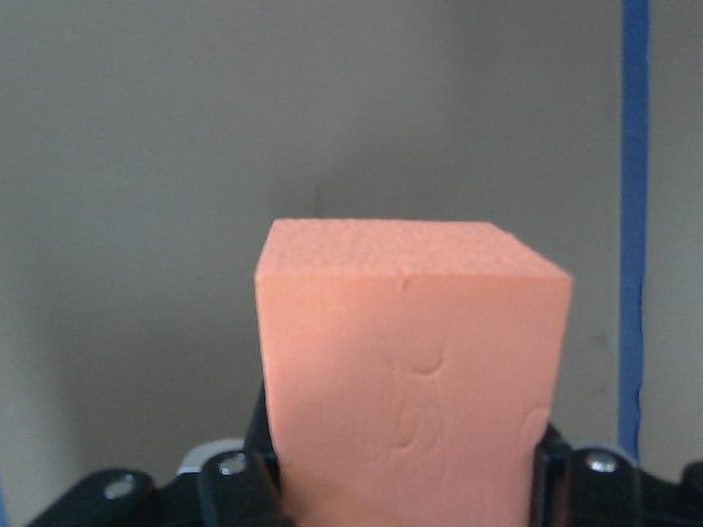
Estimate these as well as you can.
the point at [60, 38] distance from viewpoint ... 7 in
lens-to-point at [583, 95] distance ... 8 in
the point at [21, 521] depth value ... 8 in
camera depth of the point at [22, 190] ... 7 in
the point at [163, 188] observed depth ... 7 in
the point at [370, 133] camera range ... 7 in
